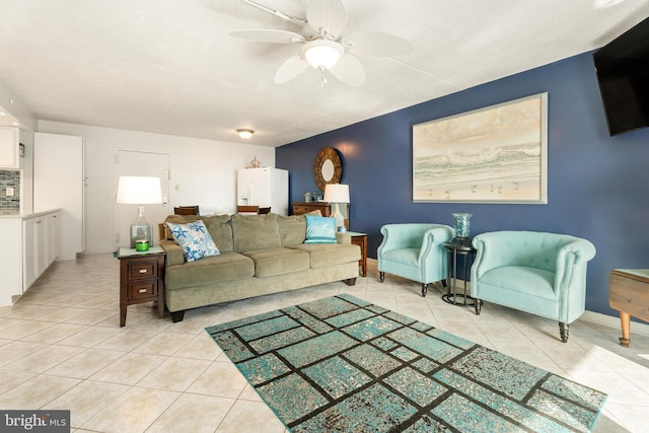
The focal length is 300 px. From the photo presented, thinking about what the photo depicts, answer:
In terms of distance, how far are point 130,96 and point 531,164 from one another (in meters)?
4.77

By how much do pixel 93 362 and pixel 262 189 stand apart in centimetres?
487

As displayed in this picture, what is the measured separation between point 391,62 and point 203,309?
2.99 m

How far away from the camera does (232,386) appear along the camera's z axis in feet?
5.61

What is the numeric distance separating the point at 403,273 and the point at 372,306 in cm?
72

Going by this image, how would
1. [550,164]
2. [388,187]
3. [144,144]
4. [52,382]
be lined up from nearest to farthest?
[52,382] < [550,164] < [388,187] < [144,144]

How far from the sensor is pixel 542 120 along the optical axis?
2945 millimetres

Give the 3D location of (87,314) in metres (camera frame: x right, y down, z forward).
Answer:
(-2.15, 0.89, 2.75)

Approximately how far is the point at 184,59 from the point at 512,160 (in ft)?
11.2

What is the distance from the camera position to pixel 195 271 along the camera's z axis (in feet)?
8.57

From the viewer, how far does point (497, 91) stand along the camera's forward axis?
3309 mm

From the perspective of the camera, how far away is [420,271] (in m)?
3.33

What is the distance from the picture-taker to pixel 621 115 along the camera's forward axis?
7.72 ft

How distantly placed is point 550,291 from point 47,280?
5487 millimetres

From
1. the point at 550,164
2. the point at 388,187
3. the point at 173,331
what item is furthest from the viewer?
the point at 388,187

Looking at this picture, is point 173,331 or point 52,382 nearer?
point 52,382

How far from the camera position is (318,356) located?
6.66 ft

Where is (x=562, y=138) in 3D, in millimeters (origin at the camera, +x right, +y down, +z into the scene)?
(2240, -736, 2844)

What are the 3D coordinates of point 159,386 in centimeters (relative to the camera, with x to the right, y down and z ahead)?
(-93, 96, 170)

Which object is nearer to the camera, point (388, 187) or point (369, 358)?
point (369, 358)

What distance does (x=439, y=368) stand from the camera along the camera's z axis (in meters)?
1.89

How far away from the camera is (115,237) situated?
5746mm
